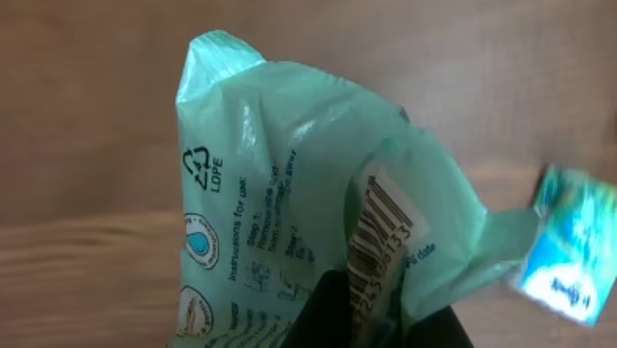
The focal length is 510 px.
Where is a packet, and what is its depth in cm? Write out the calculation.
Position in the image: (591, 212)
Edge pixels: (548, 306), (601, 180)
Span in the image = sqrt((601 - 548)^2 + (306 - 180)^2) = 137 px
Actual span: about 7.4 cm
Depth = focal length * actual span / span in the image = 510 * 7.4 / 137 = 27.5 cm
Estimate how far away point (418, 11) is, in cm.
31.3
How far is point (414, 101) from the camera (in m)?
0.31
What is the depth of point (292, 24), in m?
0.31
